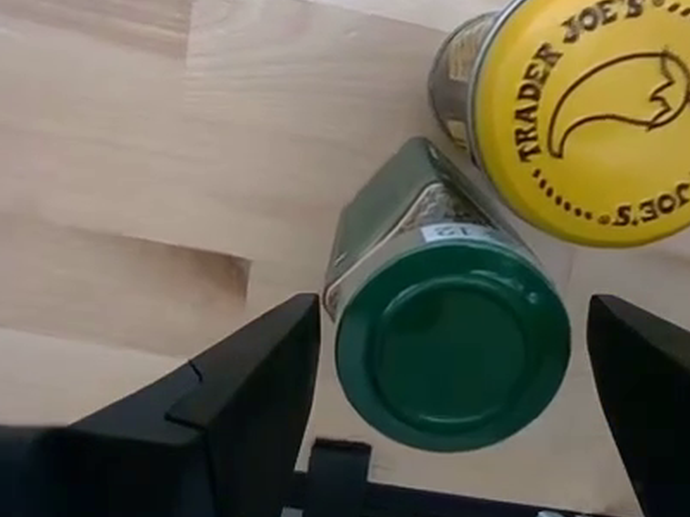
Prompt: Left or right: which way does the yellow-lidded jar seen at <618, 95> travel to reach the green-lidded jar seen at <452, 343> in this shot?
Response: Left

Prompt: To move away from the yellow-lidded jar seen at <618, 95>, should the gripper go up or down in the image?
Response: Down

Prompt: To reach the green-lidded jar seen at <452, 343> in this image, which way should the yellow-lidded jar seen at <618, 95> go vertically?
Response: Down

